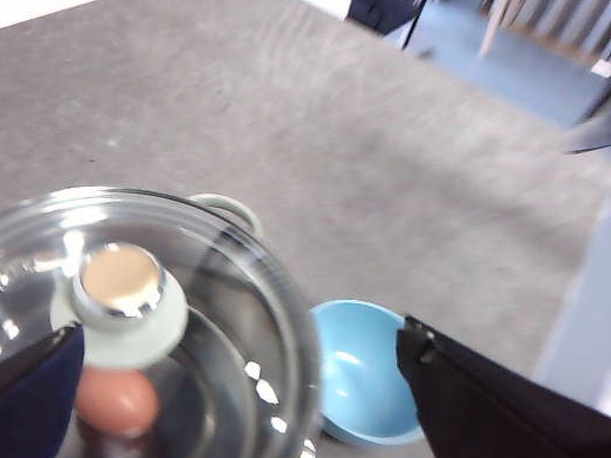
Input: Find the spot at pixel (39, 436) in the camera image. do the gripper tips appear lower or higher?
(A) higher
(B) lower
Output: (A)
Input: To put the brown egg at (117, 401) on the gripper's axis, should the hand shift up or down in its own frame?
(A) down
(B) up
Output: (A)
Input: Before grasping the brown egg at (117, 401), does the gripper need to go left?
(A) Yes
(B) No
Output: (A)
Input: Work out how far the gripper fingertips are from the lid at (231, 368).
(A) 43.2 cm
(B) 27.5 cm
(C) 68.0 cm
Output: (B)
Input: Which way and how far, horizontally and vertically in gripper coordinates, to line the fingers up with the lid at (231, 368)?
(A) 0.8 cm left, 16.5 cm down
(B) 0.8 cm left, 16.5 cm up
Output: (A)
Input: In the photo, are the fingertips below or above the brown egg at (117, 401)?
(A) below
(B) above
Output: (B)
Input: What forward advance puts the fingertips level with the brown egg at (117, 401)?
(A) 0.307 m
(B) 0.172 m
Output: (B)
